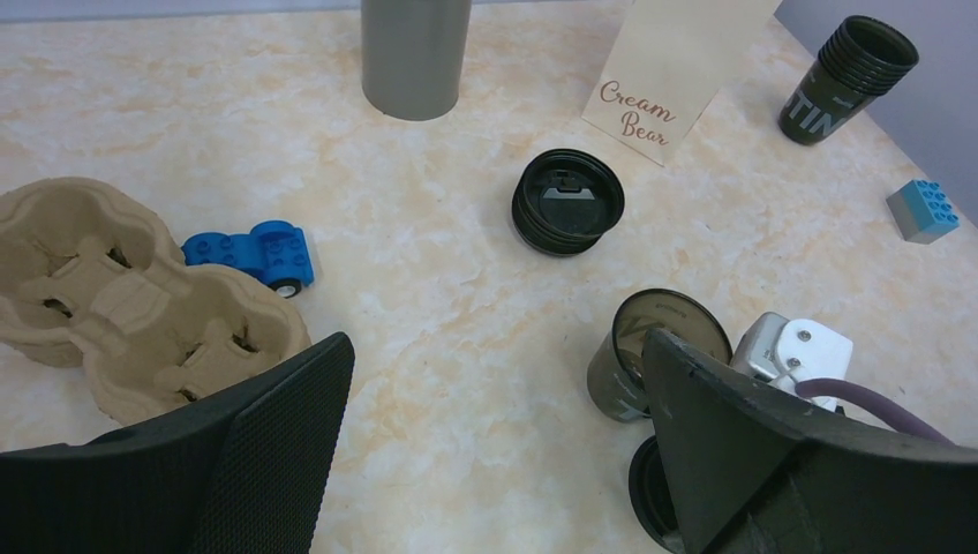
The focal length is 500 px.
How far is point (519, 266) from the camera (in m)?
0.461
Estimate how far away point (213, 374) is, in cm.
32.9
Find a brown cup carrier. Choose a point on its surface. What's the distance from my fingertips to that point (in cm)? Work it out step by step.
Where the fingertips would meet: at (497, 342), depth ≈ 14.9 cm
Brown cup carrier: at (171, 329), depth ≈ 31.0 cm
Ahead = object depth − fingertip depth = 31.0 − 14.9 = 16.1 cm
Right of the fingertips ≈ -20.4 cm
Down from the fingertips ≈ 1.4 cm
Distance = √(ahead² + right² + down²) = √(16.1² + (-20.4)² + 1.4²) = 26.0 cm
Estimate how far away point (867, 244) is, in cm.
56.7
